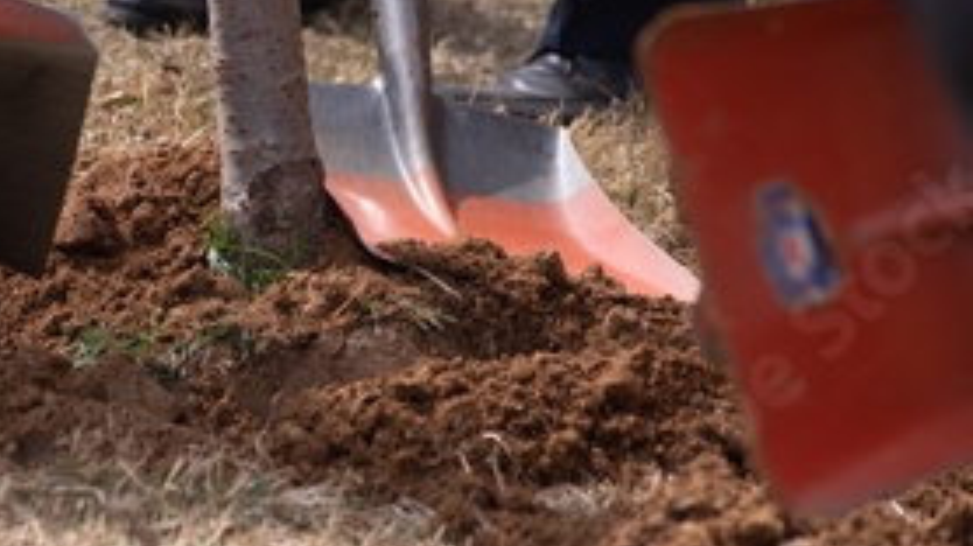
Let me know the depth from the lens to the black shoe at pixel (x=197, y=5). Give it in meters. 2.67 m
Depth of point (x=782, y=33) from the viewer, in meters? 1.65 m
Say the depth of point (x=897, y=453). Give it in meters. 1.64 m
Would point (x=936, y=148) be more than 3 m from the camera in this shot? no
